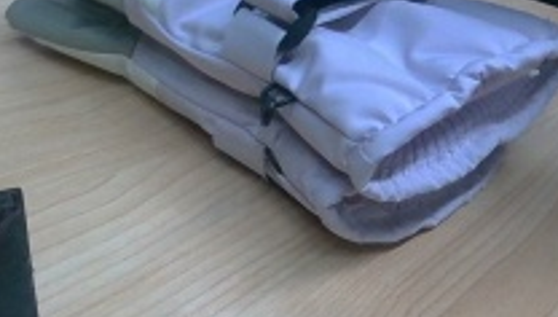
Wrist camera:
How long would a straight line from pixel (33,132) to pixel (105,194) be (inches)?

About 2.2 inches

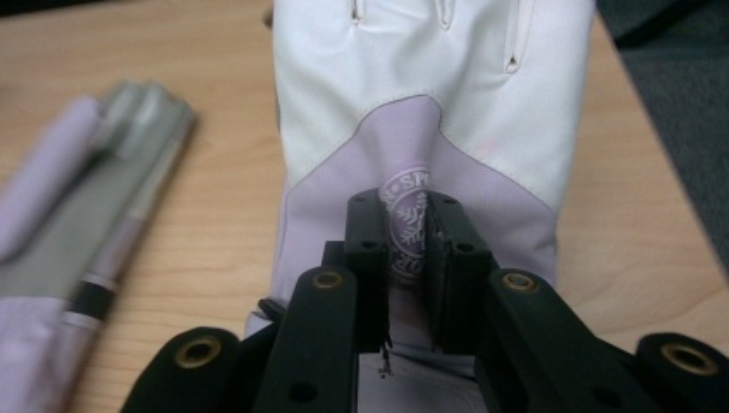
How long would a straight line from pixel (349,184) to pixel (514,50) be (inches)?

About 2.8 inches

